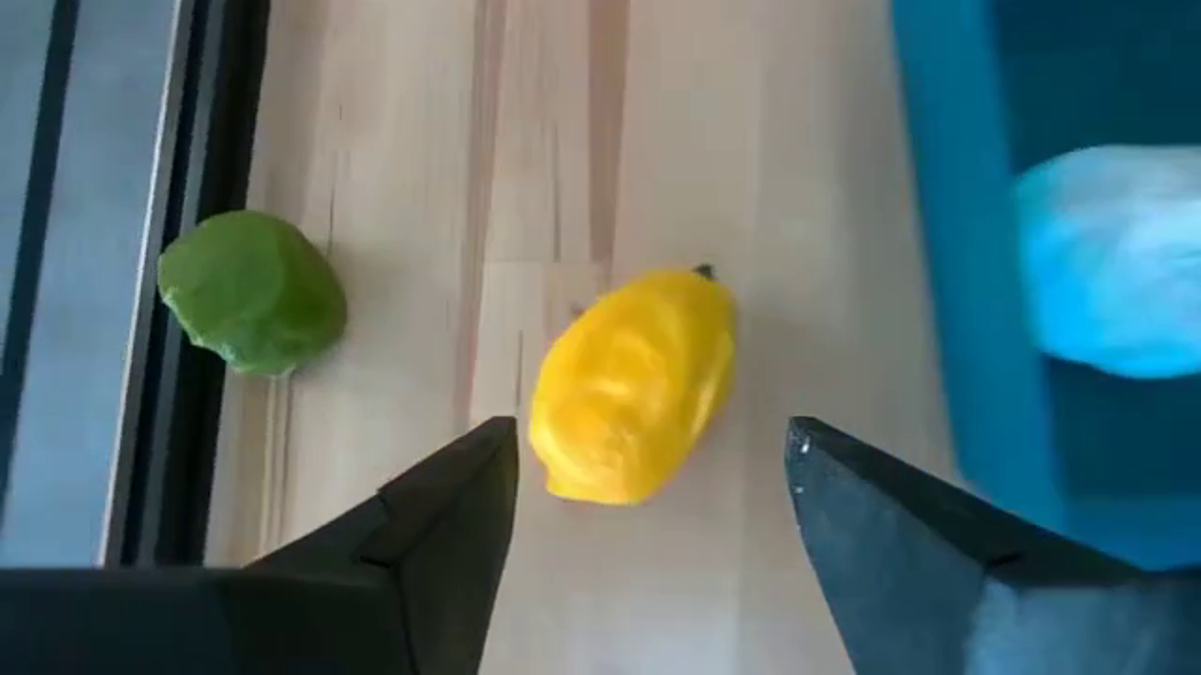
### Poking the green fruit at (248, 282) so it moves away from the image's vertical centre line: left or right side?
right

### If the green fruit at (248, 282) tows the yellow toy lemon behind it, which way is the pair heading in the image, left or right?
left

